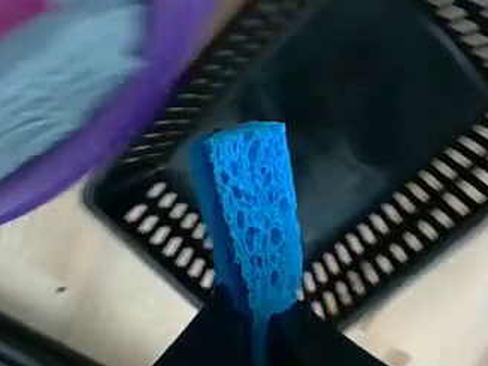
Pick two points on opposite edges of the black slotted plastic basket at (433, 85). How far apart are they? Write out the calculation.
True size ≈ 11.2 cm
Edges: (242, 10), (438, 253)
Size in the image = √((438 − 242)² + (253 − 10)²) = 312 px
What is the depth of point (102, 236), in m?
0.25
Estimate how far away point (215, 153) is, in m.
0.09
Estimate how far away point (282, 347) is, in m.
0.08
